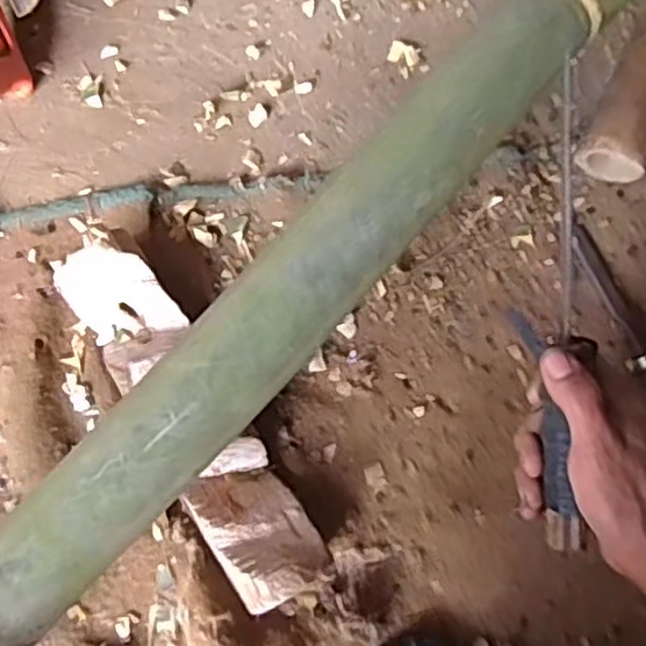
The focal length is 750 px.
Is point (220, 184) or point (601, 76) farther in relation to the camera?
point (601, 76)

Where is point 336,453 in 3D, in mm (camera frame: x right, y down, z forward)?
(6, 102, 622)

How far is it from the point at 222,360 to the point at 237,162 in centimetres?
27.4

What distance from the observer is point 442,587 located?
0.62 meters

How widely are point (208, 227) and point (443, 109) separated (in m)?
0.24

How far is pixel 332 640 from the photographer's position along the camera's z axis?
1.879 feet

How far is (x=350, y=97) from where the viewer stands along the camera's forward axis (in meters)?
0.69

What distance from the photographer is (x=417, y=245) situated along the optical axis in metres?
0.67

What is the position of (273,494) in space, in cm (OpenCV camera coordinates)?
(-4.2, 12.7, 58.5)

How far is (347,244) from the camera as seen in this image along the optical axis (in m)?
0.47

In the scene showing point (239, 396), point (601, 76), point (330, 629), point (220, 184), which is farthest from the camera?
point (601, 76)

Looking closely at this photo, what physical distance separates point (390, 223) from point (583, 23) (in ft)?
0.64

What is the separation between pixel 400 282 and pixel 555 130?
0.21m

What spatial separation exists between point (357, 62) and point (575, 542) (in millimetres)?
442

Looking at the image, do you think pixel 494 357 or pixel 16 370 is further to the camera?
pixel 494 357

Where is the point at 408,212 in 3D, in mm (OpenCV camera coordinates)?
(51, -72, 479)

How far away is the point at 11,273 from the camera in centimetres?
60.2

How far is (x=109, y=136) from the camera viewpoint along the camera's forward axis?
646 mm

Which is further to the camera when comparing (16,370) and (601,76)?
(601,76)

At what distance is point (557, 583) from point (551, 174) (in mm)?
339

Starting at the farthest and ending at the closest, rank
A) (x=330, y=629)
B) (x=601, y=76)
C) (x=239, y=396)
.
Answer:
(x=601, y=76)
(x=330, y=629)
(x=239, y=396)

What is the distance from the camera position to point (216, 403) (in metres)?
0.45

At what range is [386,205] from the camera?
18.83 inches
